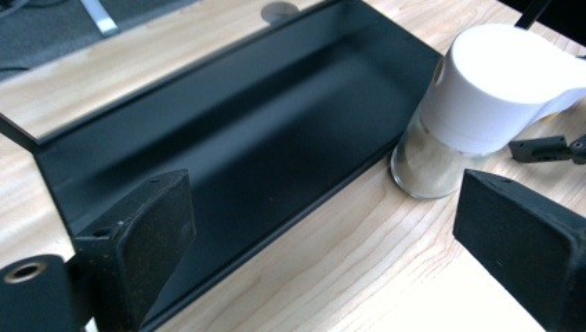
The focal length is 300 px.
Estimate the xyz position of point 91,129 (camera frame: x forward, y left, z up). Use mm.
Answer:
(278, 187, 34)

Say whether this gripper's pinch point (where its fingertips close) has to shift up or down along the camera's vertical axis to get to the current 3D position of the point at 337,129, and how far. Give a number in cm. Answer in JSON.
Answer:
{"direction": "up", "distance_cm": 4.1}

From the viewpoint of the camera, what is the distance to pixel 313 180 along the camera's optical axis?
0.259 meters

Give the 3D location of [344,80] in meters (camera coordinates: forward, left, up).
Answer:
(0.322, -0.057, 0.091)

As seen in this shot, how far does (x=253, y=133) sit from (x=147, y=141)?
97 mm

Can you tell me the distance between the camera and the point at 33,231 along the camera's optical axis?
0.238m

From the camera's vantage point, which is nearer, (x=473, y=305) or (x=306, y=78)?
(x=473, y=305)

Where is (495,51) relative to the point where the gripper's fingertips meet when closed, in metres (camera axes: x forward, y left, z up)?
(0.042, -0.095, 0.066)

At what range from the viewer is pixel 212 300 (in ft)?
0.701

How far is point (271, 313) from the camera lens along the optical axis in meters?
0.210

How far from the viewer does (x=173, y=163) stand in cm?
26.3

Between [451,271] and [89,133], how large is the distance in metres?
0.333

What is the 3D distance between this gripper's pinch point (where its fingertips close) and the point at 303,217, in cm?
13.5

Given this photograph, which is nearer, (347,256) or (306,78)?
(347,256)

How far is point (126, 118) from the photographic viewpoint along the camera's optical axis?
285mm

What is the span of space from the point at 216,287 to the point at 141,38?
306 millimetres

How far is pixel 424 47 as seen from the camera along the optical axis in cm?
35.4

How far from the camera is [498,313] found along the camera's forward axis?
215mm

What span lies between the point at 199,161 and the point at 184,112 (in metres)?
0.059

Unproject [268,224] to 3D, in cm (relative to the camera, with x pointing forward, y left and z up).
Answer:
(23.7, 1.8, -4.7)

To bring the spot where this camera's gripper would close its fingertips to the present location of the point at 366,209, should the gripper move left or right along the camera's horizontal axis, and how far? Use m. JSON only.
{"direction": "right", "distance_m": 0.052}

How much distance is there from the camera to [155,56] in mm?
344

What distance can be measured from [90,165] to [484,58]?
29.9 centimetres

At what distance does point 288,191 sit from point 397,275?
0.350 ft
